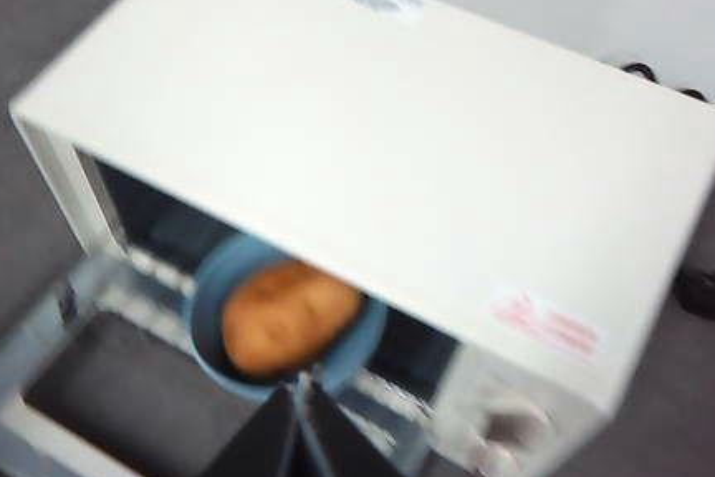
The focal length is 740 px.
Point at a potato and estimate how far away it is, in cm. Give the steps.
Position in the image: (288, 310)
Opposite edges: (248, 280), (319, 351)
Span in the image = √((319 - 248)² + (351 - 280)²) = 100 px
True span ≈ 6.1 cm
Distance = focal length · true span / span in the image = 740 · 6.1 / 100 = 45.1 cm
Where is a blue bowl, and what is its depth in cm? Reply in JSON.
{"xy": [242, 255], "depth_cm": 46.2}
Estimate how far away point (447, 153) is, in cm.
40.4
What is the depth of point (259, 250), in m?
0.459
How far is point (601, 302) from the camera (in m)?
0.360
